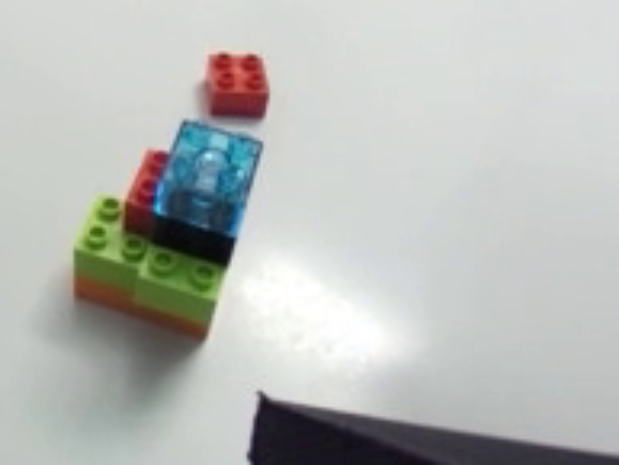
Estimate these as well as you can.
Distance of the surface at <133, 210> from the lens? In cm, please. The depth is 28.5 centimeters.
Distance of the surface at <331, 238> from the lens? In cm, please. The depth is 37.2 centimeters.
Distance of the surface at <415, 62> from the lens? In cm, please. The depth is 47.9 centimeters.
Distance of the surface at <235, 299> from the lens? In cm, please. The depth is 33.6 centimeters.
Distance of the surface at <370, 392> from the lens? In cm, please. The depth is 32.5 centimeters.
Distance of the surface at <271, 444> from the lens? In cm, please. The depth is 11.2 centimeters.
